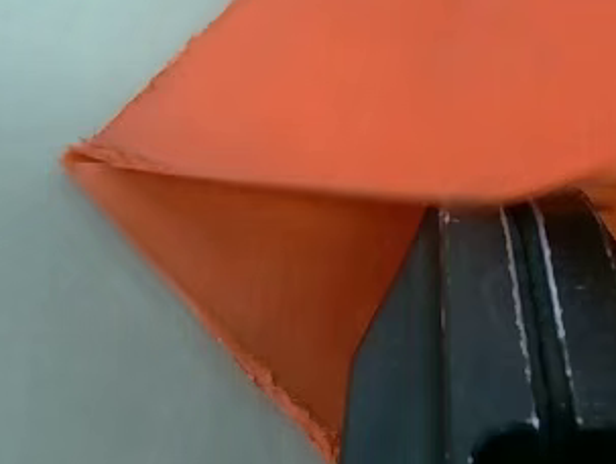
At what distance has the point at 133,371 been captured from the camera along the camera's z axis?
0.097 m

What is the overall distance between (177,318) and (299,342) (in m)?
0.016

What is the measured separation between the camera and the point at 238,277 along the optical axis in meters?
0.095

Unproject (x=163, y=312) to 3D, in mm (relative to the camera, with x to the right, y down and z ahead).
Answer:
(-16, 9, 99)

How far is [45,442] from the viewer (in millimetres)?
95

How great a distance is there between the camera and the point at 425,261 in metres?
0.068

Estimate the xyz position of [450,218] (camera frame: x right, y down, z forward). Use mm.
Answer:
(13, -1, 70)

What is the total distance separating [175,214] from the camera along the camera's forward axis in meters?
0.099

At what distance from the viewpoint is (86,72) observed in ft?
0.372

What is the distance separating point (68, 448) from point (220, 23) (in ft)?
0.174

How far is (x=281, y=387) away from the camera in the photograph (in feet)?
0.301

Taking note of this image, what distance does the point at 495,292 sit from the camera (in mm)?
65

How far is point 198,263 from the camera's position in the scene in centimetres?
9.7

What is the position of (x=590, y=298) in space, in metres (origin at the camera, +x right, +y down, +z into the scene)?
(0.023, 0.005, 0.063)
